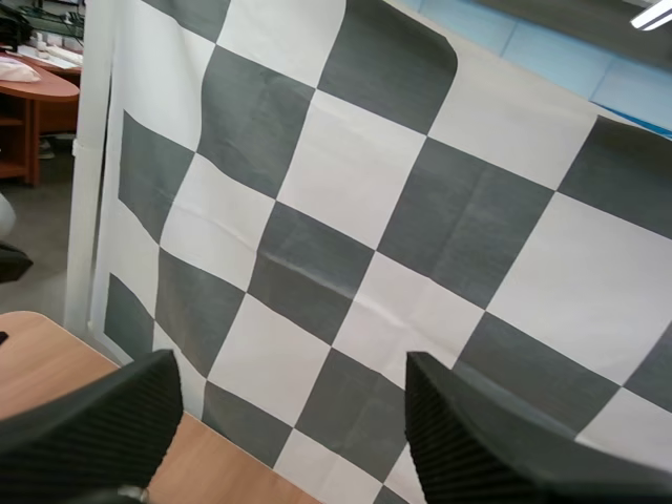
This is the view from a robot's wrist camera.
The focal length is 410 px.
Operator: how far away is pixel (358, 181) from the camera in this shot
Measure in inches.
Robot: 20.0 in from the camera.
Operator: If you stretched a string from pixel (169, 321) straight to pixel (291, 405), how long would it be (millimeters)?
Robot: Straight line: 253 mm.
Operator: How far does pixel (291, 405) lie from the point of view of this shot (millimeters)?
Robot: The depth is 619 mm.
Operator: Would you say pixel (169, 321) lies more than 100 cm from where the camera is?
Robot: no
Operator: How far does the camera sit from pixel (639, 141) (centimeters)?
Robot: Around 39.1 cm.
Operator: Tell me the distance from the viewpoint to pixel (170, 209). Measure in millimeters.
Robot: 626 mm from the camera.
